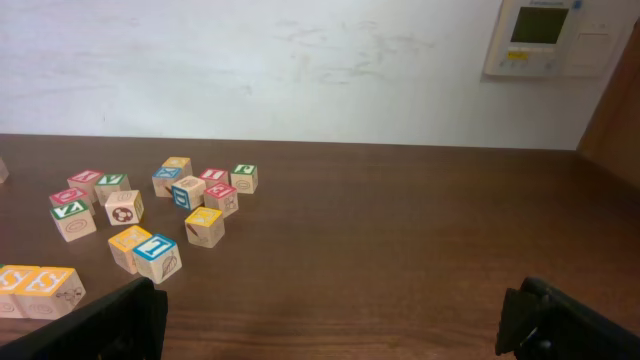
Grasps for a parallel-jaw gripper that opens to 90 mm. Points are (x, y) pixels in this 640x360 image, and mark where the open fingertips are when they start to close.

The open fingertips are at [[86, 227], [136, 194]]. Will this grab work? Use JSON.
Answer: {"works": false, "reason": "slips"}

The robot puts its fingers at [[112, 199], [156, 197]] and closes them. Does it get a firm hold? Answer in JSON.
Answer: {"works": false, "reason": "misses"}

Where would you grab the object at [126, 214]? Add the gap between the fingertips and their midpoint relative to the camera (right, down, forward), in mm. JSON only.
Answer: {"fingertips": [[103, 216], [151, 212]], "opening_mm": 53, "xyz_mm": [-229, 42, 390]}

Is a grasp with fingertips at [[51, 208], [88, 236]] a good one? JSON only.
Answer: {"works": true}

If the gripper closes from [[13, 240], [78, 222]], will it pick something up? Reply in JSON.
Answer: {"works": false, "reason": "finger_hits_object"}

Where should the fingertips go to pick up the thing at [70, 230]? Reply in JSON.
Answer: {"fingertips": [[45, 226], [104, 210]]}

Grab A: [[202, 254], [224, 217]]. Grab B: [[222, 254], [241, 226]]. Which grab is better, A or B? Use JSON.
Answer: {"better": "A", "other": "misses"}

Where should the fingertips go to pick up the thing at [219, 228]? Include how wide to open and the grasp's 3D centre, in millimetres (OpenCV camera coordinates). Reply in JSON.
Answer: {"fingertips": [[174, 237], [236, 232]], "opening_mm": 67, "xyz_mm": [-124, 63, 363]}

